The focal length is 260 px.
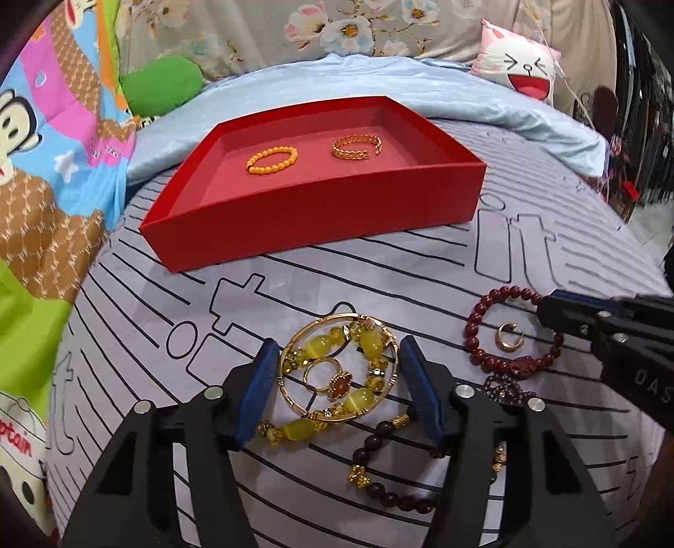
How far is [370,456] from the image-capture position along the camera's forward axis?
0.093 m

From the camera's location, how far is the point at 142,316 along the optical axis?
152 mm

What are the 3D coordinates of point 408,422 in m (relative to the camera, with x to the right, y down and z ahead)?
(0.032, 0.067, 0.100)

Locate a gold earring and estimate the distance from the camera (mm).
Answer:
(510,335), 121 mm

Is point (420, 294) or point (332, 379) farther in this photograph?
point (420, 294)

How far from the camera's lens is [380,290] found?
150 mm

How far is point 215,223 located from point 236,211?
0.017 metres

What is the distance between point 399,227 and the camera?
0.176m

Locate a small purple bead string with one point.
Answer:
(506, 390)

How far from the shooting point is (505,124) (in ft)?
1.138

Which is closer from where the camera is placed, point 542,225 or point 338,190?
point 338,190

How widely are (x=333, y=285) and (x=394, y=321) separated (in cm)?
4.2

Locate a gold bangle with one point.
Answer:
[337,371]

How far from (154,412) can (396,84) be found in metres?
0.615

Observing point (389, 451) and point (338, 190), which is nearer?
point (389, 451)

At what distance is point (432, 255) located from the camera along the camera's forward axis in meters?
0.163

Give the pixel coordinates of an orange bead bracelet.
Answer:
(272, 160)

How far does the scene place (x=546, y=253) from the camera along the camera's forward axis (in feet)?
0.505

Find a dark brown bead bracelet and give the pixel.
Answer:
[379, 489]

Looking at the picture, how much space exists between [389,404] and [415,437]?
0.021 m

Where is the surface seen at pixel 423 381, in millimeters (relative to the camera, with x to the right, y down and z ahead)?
(31, 39, 84)

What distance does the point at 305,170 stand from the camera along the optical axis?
25.0cm

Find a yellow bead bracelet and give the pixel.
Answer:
[371,344]
